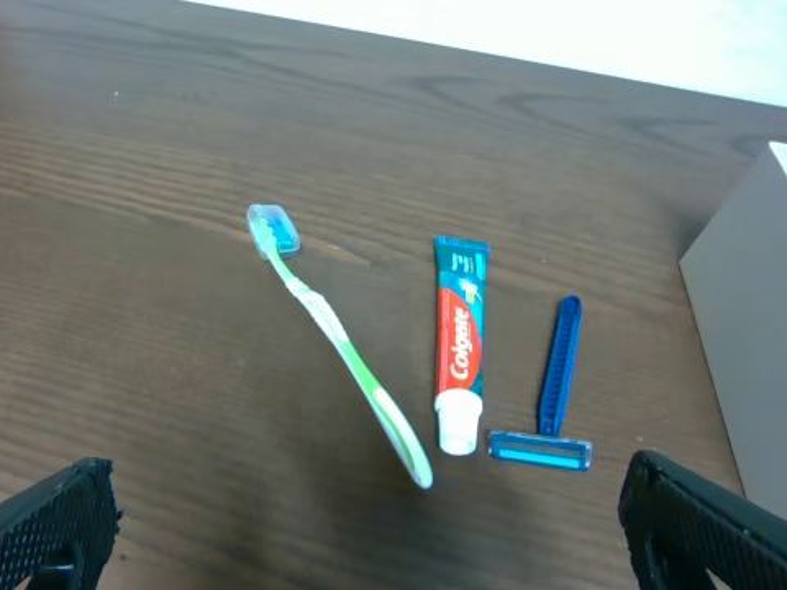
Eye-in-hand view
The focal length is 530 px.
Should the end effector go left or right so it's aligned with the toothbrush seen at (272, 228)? left
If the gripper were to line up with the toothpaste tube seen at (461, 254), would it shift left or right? right
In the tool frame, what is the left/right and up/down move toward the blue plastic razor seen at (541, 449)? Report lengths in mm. 84 millimetres to the right, 97 millimetres down
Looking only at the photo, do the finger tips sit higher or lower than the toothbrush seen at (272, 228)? lower
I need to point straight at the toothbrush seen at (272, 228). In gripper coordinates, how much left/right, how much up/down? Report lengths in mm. 50 millimetres to the left, 32 millimetres down
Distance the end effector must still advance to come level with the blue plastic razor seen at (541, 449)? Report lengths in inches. 4.6 inches
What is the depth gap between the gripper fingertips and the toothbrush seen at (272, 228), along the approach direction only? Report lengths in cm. 23.2 centimetres
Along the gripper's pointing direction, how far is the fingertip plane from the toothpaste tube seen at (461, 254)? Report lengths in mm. 225 millimetres
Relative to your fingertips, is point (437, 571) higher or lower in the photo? lower
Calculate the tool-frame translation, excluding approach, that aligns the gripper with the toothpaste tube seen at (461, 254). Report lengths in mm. 62 millimetres to the right, 45 millimetres down
